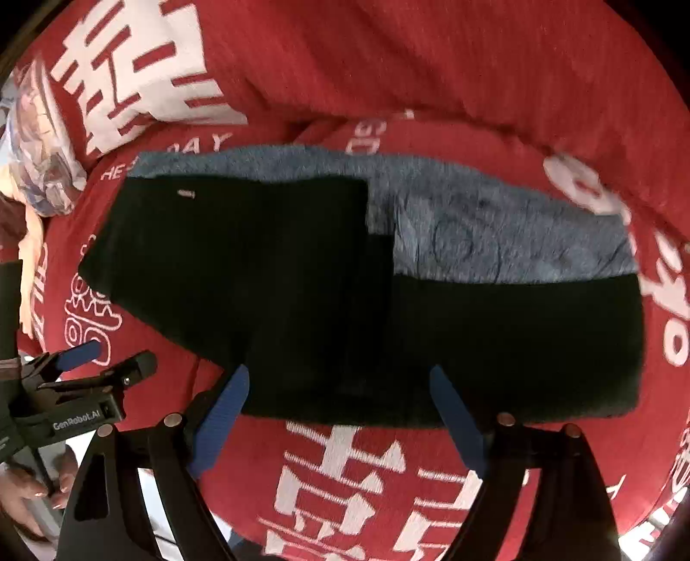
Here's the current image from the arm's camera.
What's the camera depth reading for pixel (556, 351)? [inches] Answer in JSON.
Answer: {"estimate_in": 5.5}
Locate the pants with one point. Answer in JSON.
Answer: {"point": [302, 281]}
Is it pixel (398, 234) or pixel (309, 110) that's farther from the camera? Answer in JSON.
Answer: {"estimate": "pixel (309, 110)"}
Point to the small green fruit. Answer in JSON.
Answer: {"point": null}
